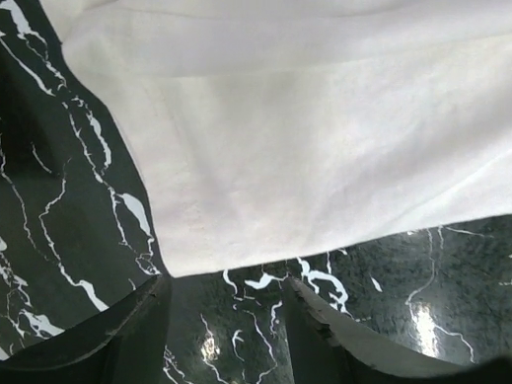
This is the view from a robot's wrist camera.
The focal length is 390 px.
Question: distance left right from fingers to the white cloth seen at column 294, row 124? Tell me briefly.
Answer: Should be 2.9 cm right.

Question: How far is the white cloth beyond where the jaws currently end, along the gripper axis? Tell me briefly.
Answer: About 6.1 cm, forward only.

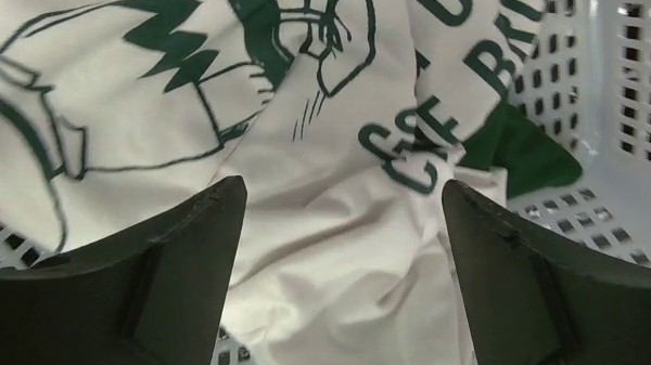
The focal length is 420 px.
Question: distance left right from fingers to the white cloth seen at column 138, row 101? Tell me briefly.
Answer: Should be 8.5 cm left.

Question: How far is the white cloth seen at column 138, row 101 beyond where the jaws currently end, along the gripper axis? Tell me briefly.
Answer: About 4.1 cm, forward only.

